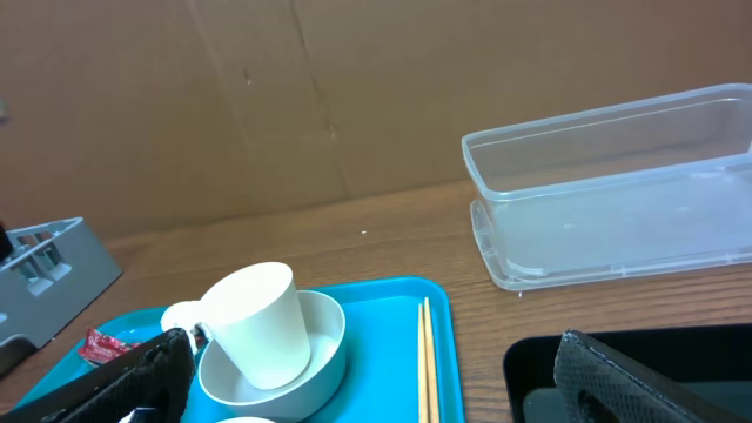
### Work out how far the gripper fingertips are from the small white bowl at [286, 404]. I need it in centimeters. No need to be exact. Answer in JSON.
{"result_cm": 21}

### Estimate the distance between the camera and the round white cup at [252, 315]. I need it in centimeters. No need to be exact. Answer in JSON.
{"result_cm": 27}

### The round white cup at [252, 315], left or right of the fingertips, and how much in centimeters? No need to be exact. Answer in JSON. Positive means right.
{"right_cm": -9}

